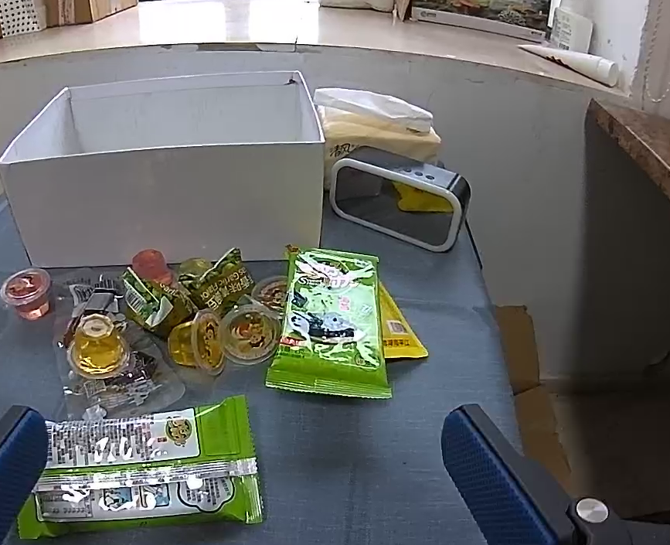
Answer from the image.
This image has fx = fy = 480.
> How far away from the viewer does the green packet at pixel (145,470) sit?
~24.1 cm.
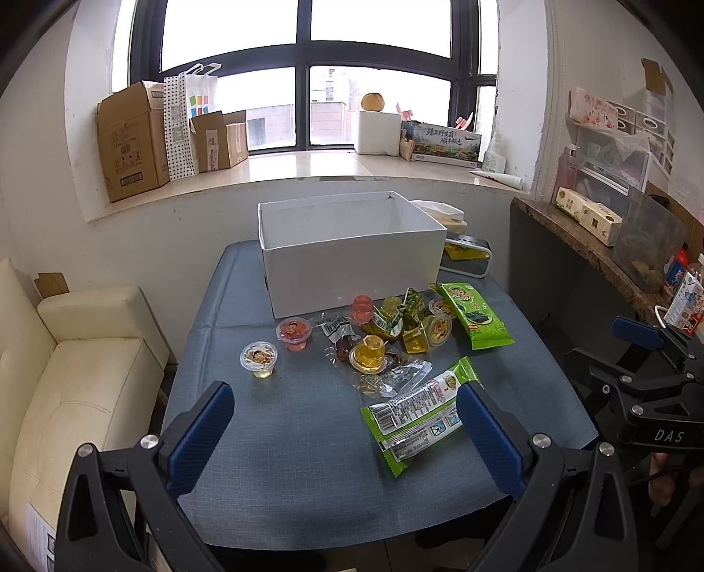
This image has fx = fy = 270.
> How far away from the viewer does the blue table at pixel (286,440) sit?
~26.0 cm.
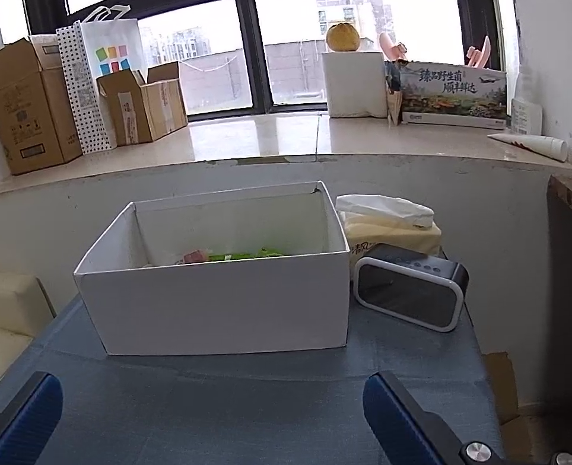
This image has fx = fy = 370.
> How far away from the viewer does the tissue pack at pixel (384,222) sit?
~46.3 cm.
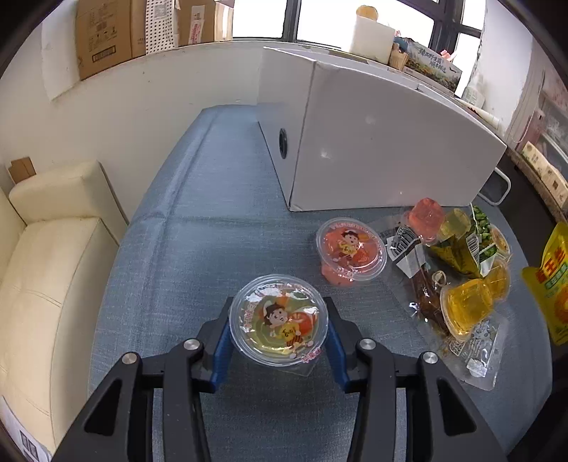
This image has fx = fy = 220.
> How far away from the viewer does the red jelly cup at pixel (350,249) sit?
~12.7 cm.
